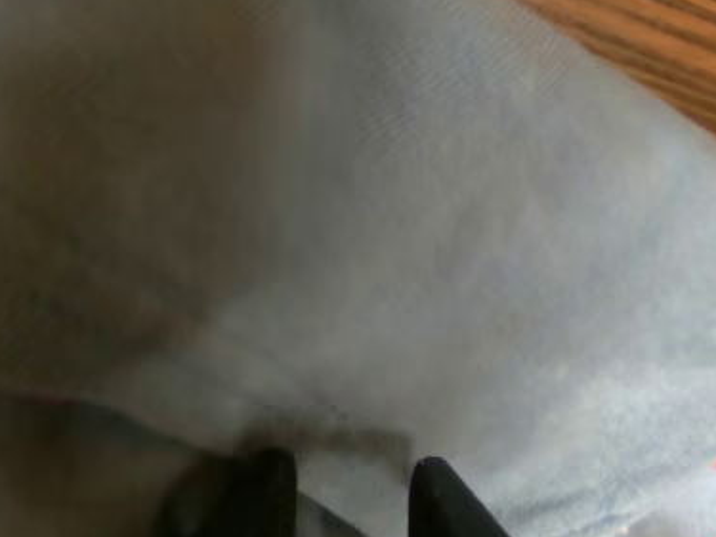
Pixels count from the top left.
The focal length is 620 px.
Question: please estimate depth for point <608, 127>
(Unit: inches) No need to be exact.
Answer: About 4 inches.

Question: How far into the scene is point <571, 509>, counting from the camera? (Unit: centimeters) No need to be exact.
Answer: About 11 centimeters.

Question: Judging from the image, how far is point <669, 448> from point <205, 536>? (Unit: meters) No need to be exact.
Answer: About 0.09 meters.

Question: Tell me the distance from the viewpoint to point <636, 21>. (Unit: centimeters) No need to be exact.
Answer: About 11 centimeters.

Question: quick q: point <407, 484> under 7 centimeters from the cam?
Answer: No.

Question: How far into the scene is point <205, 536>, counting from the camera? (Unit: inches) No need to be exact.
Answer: About 3 inches.

